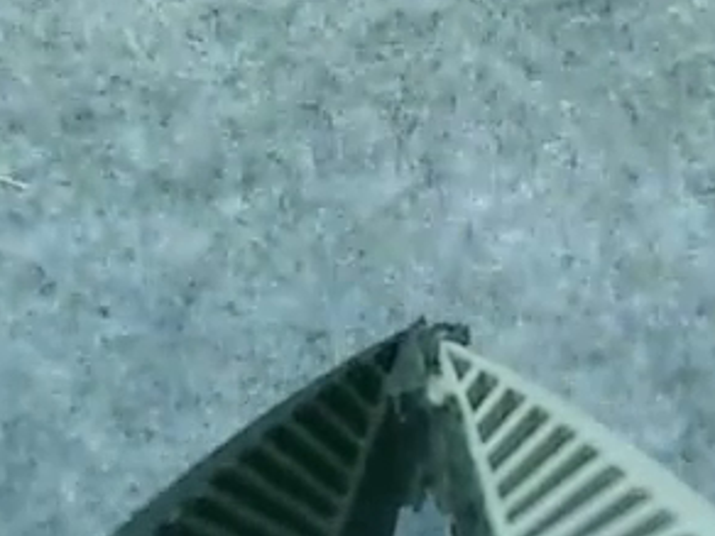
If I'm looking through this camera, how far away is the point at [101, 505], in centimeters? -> 14.6 cm
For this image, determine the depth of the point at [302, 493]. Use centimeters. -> 10.4 cm
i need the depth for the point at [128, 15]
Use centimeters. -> 14.8 cm
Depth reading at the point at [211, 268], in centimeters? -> 14.4 cm
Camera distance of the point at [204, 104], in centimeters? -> 14.5 cm
